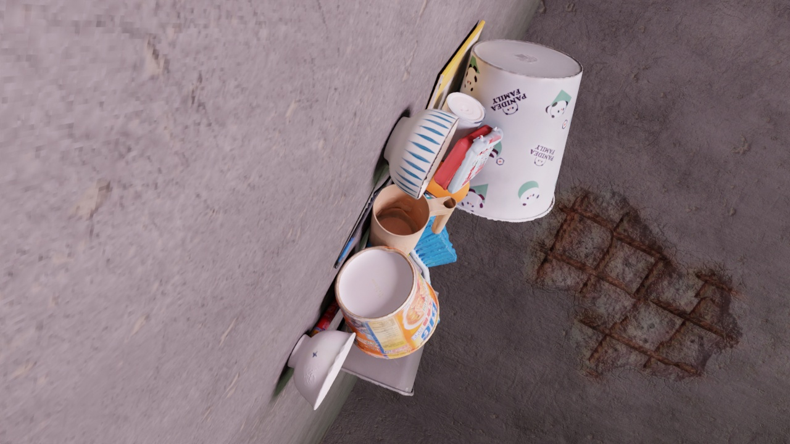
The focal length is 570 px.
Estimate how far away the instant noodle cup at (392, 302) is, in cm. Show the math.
Edge pixels: (386, 246), (386, 358)
Physical size ≈ 16.7 cm
Apparent size = 358 − 246 = 112 px
Depth = focal length × physical size ÷ apparent size = 570 × 16.7 ÷ 112 = 85.0 cm
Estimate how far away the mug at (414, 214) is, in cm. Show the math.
Edge pixels: (371, 209), (445, 227)
Physical size ≈ 11.4 cm
Apparent size = √((445 − 371)² + (227 − 209)²) = 76 px
Depth = focal length × physical size ÷ apparent size = 570 × 11.4 ÷ 76 = 85.5 cm
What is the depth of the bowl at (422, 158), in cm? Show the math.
Edge pixels: (443, 110), (402, 191)
Physical size ≈ 11.4 cm
Apparent size = √((443 − 402)² + (191 − 110)²) = 91 px
Depth = focal length × physical size ÷ apparent size = 570 × 11.4 ÷ 91 = 71.4 cm
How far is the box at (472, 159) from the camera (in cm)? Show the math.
Edge pixels: (495, 127), (449, 192)
Physical size ≈ 11.6 cm
Apparent size = √((495 − 449)² + (192 − 127)²) = 80 px
Depth = focal length × physical size ÷ apparent size = 570 × 11.6 ÷ 80 = 82.7 cm
